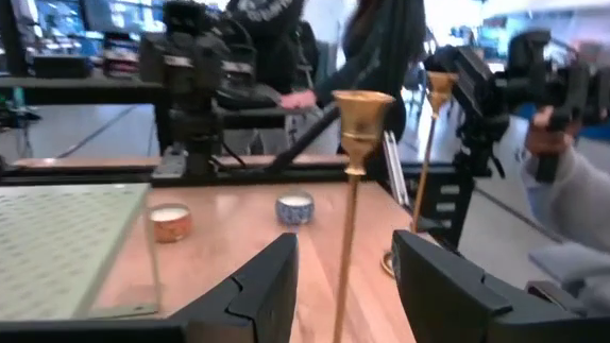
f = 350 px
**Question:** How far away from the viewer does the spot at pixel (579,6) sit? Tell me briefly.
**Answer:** I'd estimate 263.4 centimeters.

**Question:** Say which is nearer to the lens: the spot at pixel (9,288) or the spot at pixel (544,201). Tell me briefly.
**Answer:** The spot at pixel (9,288) is the nearer one.

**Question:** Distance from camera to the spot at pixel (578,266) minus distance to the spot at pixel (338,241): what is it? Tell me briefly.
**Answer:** The spot at pixel (578,266) is farther by 20.9 centimeters.

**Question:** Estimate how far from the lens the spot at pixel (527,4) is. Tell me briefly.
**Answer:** The depth is 301.7 centimeters.

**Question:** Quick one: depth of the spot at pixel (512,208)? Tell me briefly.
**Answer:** Maybe 245.0 centimeters.

